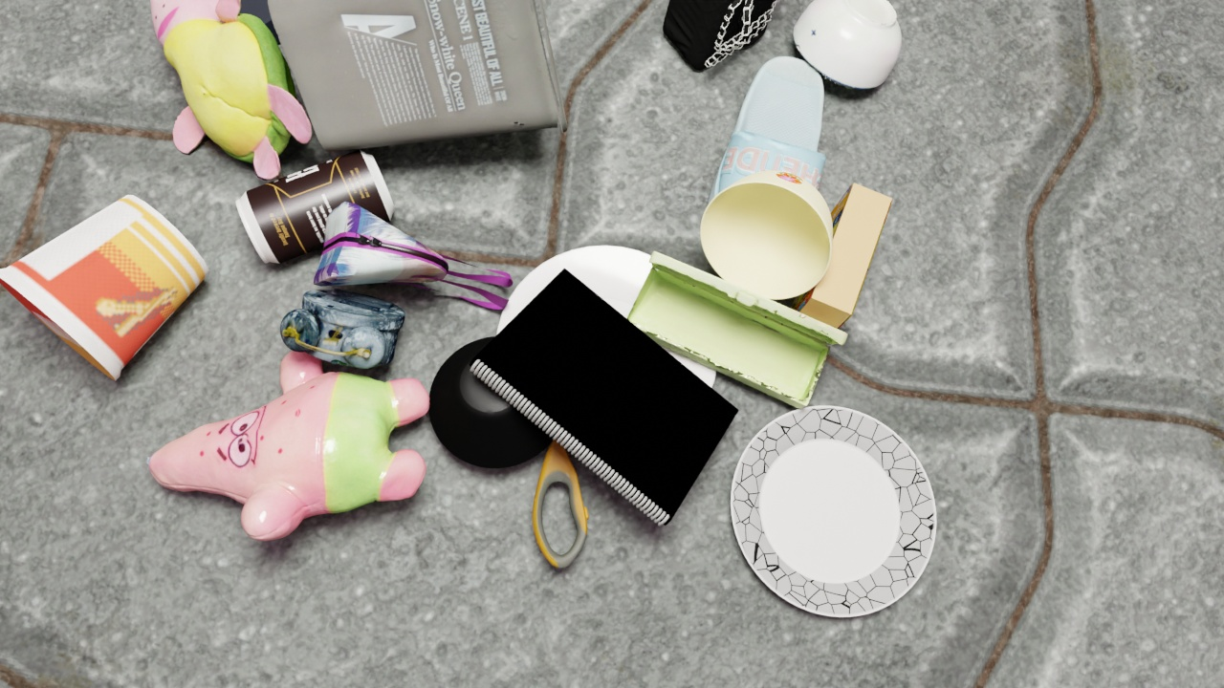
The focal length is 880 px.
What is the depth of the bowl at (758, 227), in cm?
79.0
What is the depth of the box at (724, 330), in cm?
80.4
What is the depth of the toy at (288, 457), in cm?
74.1
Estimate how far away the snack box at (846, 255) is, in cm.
83.5
